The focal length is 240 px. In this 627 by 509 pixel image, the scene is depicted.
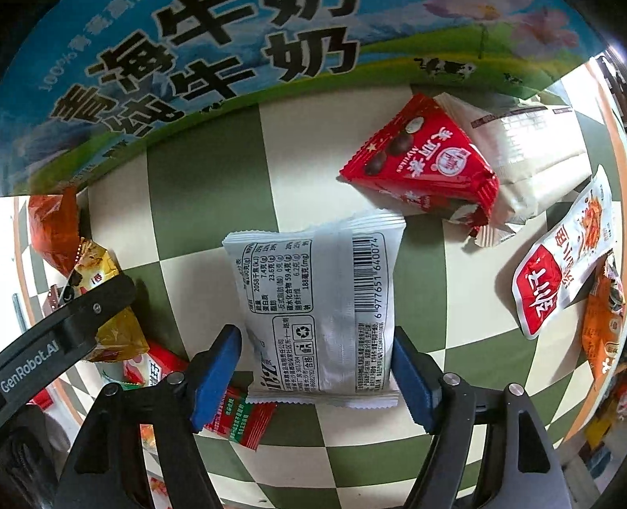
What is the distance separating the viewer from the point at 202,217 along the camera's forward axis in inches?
4.37

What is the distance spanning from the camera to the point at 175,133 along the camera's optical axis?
0.354 feet

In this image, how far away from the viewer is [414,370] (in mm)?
76

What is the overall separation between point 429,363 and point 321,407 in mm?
70

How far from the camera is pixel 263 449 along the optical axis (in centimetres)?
12.8

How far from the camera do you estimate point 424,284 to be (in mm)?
102

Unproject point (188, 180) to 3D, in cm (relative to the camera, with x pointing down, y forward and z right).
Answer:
(-3.9, 10.9, -6.4)

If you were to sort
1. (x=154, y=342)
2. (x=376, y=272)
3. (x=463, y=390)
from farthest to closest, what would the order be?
(x=154, y=342) → (x=376, y=272) → (x=463, y=390)

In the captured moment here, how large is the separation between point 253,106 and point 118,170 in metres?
0.10

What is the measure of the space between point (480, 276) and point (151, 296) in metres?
0.18

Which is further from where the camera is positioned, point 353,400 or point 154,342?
point 154,342

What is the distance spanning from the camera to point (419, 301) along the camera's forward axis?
0.10 meters

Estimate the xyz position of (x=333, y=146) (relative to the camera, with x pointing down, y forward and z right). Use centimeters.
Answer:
(-4.8, 10.0, 0.9)

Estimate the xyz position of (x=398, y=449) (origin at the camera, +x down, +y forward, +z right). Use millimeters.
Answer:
(130, 116, 58)

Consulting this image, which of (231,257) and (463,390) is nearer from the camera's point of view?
(463,390)

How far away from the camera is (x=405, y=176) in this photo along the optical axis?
0.279 feet

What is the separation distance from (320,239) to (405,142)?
2.09 inches

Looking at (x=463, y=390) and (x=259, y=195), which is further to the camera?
(x=259, y=195)

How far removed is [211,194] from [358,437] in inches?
6.34

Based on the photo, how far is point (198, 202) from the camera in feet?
0.36

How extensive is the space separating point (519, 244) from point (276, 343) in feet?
0.43

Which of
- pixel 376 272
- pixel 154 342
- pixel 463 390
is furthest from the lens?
pixel 154 342

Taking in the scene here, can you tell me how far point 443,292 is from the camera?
0.10 m
